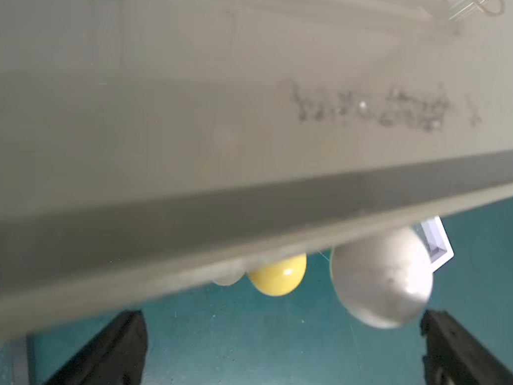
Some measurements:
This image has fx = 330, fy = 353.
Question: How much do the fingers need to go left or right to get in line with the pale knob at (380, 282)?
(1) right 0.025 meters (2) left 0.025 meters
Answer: 1

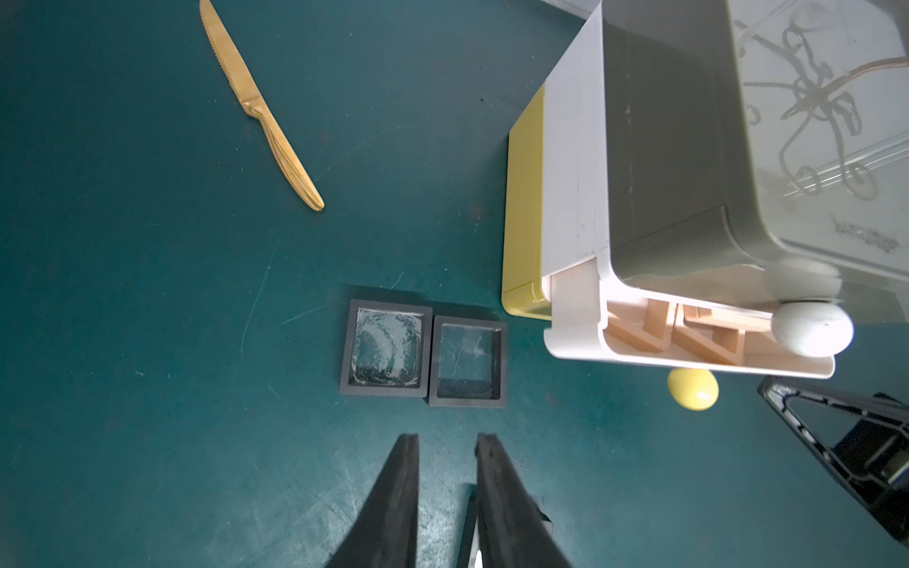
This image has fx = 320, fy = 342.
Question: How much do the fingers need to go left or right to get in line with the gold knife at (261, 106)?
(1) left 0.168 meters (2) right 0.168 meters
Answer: 1

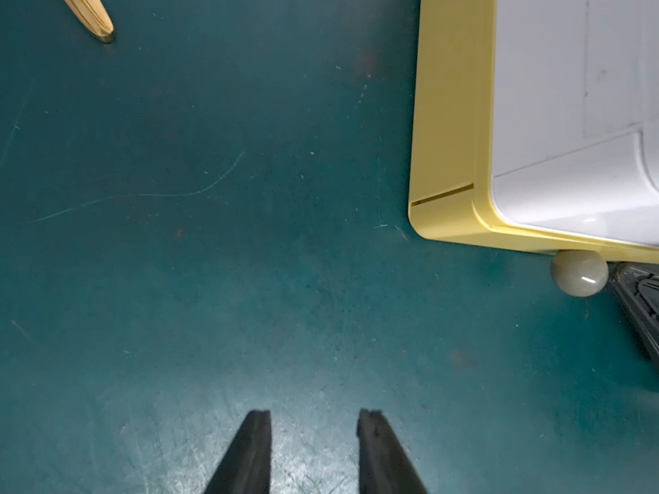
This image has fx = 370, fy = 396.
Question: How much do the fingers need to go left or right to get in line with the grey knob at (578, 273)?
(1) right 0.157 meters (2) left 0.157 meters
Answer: 1

